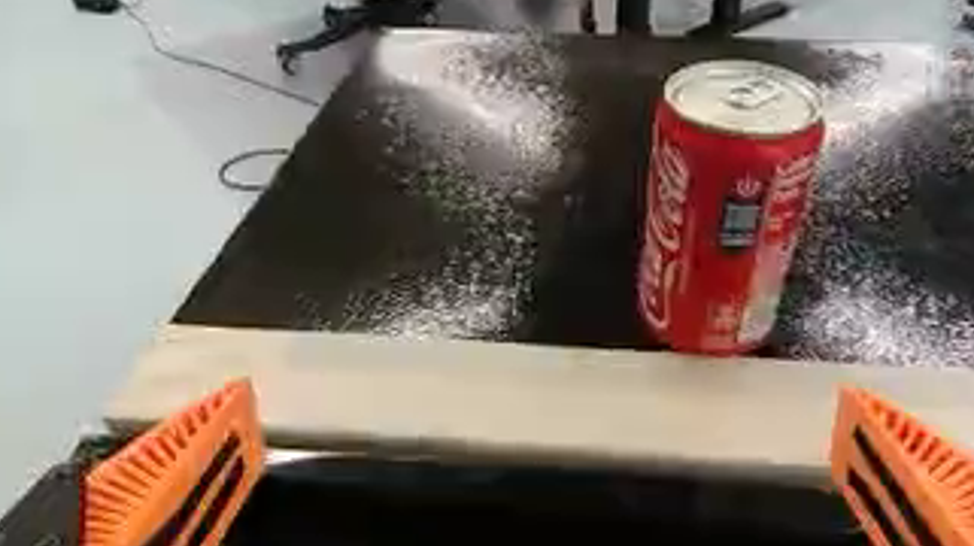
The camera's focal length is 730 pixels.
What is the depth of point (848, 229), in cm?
35.7
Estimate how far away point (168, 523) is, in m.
0.137
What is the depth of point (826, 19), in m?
2.842
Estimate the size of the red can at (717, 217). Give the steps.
Actual size ≈ 11.3 cm
Edge pixels: (687, 351), (754, 62)
Size in the image = √((754 − 687)² + (351 − 62)²) = 297 px
